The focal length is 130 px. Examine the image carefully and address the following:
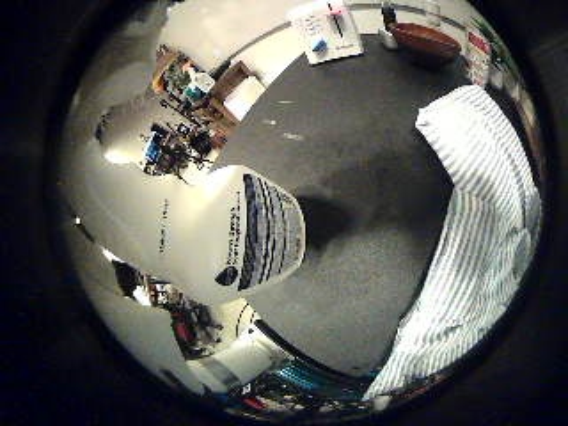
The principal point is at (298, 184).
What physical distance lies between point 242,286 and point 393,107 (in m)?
0.285

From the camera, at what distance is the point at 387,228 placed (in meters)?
0.128

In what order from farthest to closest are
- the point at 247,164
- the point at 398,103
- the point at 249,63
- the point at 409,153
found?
the point at 249,63, the point at 247,164, the point at 398,103, the point at 409,153

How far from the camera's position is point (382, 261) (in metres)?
0.117

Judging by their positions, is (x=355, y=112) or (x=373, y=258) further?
(x=355, y=112)

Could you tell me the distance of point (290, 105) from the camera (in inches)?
11.18

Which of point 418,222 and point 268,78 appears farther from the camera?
point 268,78

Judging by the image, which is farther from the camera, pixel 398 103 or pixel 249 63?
pixel 249 63

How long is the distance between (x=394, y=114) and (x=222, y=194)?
0.797 feet

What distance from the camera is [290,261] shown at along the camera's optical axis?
126 mm

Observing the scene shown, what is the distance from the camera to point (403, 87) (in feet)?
0.575

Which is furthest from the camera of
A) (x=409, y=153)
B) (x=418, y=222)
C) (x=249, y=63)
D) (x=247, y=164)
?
(x=249, y=63)

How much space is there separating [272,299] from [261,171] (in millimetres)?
214

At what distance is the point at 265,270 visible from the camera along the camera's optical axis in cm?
8.6

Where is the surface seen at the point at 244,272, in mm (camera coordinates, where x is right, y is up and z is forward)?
(-35, -56, 66)

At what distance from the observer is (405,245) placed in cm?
11.2

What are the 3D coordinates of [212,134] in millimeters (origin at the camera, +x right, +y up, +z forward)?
(-1914, 982, 2392)

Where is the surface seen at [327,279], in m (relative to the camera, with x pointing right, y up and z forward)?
(0.030, -0.118, 0.134)

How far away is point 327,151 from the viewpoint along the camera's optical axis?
197mm

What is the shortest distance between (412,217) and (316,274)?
0.131 metres

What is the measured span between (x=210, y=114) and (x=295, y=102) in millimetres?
936

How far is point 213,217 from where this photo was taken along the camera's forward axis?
0.214 feet

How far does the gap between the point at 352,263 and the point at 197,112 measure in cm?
134.9
